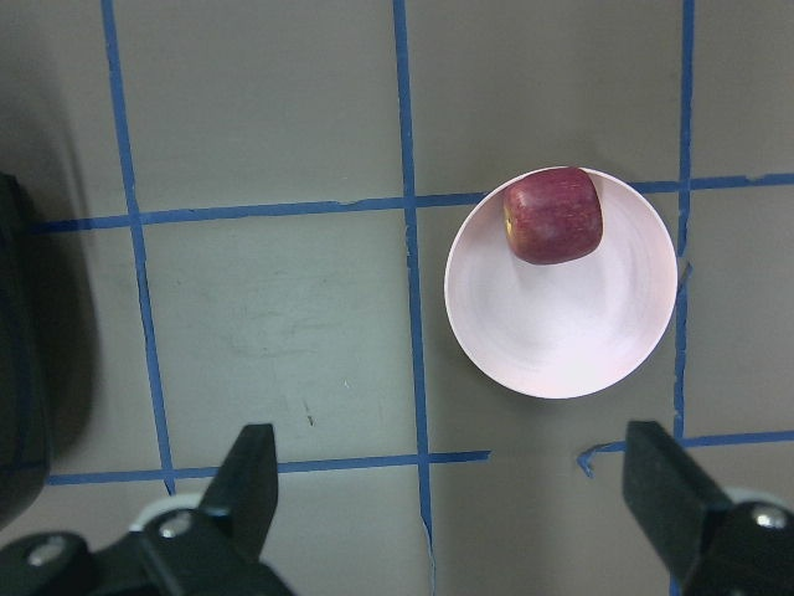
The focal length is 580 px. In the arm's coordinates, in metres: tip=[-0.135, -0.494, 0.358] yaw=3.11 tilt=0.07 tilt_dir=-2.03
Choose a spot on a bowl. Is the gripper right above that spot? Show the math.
Bowl: at (555, 332)
Where the gripper would land: (417, 283)
Error right in the image ≈ 0.123 m
Error up in the image ≈ -0.046 m
Image right, in the arm's axes = (cos(yaw), sin(yaw)) = (cos(3.11), sin(3.11)) = (-1.000, 0.032)
Image up, in the arm's axes = (-sin(yaw), cos(yaw)) = (-0.032, -1.000)
Move = error right × image right + error up × image up = 0.123 × (-1.000, 0.032) + (-0.046) × (-0.032, -1.000) = (-0.122, 0.050) m
Goal = tip + move = (-0.135, -0.494) + (-0.122, 0.050) = (-0.257, -0.444) m
Length of the move = √((-0.122)² + 0.050²) = 0.132 m
Lined up (within 0.02 m)? 0.132 ≥ 0.02, so no
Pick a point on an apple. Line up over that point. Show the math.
Apple: at (552, 205)
Where the gripper would land: (417, 283)
Error right in the image ≈ 0.099 m
Error up in the image ≈ 0.065 m
Image right, in the arm's axes = (cos(yaw), sin(yaw)) = (cos(3.11), sin(3.11)) = (-1.000, 0.032)
Image up, in the arm's axes = (-sin(yaw), cos(yaw)) = (-0.032, -1.000)
Move = error right × image right + error up × image up = 0.099 × (-1.000, 0.032) + 0.065 × (-0.032, -1.000) = (-0.101, -0.062) m
Goal = tip + move = (-0.135, -0.494) + (-0.101, -0.062) = (-0.236, -0.556) m
Length of the move = √((-0.101)² + (-0.062)²) = 0.119 m
Lined up before the move (within 0.02 m)? 0.119 ≥ 0.02, so no
